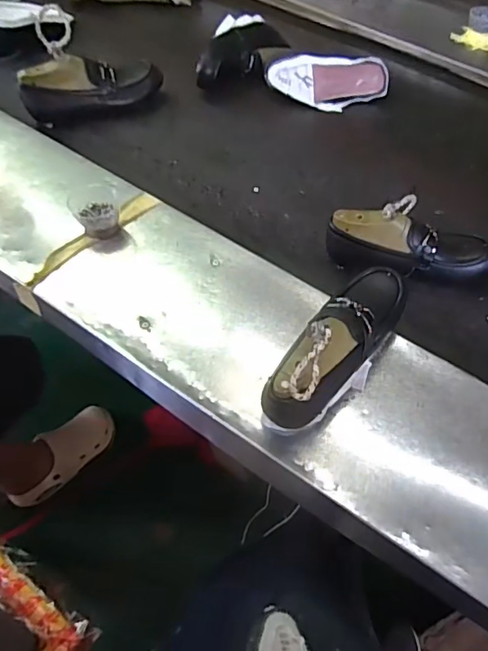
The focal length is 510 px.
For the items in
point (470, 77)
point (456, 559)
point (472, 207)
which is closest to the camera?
point (456, 559)

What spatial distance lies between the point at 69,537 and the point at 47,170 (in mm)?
820

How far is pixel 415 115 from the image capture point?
0.965m

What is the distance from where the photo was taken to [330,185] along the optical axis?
2.819 ft

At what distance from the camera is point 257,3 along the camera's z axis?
1.241m

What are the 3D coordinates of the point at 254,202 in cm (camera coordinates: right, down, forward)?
(2.6, -19.9, 85.2)

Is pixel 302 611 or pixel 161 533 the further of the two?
pixel 161 533

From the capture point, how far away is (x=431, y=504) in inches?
19.42

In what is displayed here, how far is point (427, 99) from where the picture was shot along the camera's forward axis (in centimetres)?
99.5

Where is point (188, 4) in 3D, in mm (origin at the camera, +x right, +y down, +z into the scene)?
(-112, -743, 1272)

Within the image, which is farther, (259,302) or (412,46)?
(412,46)

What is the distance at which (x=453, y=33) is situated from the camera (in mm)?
1088

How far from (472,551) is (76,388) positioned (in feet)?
3.489

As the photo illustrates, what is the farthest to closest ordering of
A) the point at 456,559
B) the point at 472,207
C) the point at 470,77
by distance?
the point at 470,77 → the point at 472,207 → the point at 456,559

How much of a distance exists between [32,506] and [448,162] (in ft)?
3.794

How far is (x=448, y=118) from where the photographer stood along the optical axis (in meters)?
0.959

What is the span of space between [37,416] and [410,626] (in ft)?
3.083

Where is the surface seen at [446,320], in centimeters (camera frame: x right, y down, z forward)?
(29.1, -0.7, 68.5)

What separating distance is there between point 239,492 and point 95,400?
1.550ft

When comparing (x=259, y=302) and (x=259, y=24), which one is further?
(x=259, y=24)

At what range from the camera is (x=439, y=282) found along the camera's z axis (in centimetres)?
71.0

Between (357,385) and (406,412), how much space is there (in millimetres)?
66

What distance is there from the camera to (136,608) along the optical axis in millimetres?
1140
